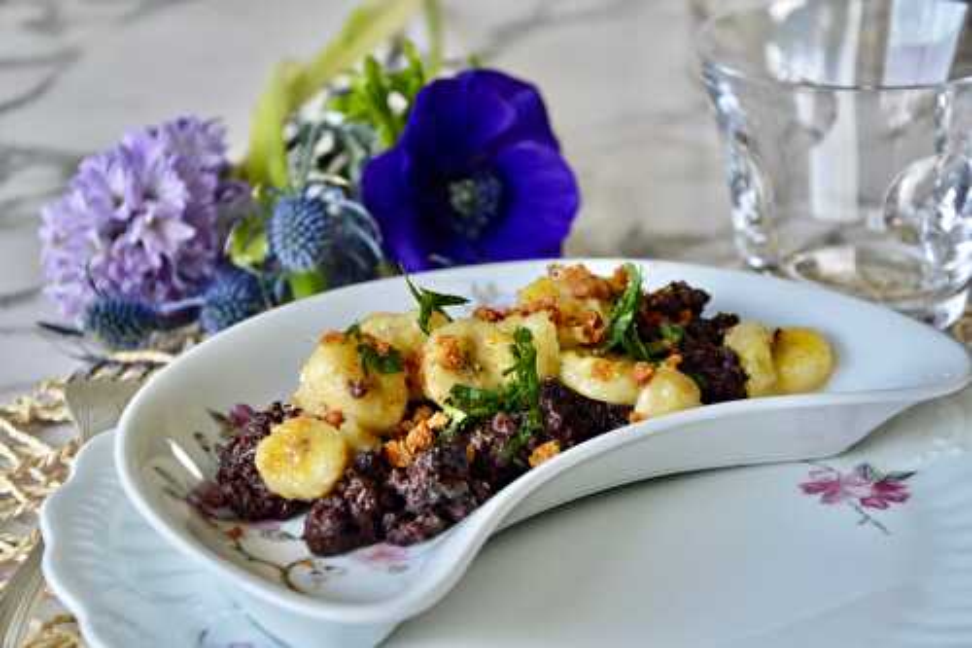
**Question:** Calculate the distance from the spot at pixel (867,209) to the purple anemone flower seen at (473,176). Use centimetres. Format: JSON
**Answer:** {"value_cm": 12.5}

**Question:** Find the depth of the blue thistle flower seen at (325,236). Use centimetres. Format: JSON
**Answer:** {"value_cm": 67.7}

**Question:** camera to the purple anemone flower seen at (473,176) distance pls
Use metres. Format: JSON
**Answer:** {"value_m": 0.711}

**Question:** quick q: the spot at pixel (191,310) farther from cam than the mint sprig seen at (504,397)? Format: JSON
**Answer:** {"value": true}

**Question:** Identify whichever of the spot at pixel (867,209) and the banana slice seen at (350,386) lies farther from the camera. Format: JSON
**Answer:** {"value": "spot at pixel (867,209)"}

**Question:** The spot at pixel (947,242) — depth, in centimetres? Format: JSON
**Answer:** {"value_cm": 65.8}

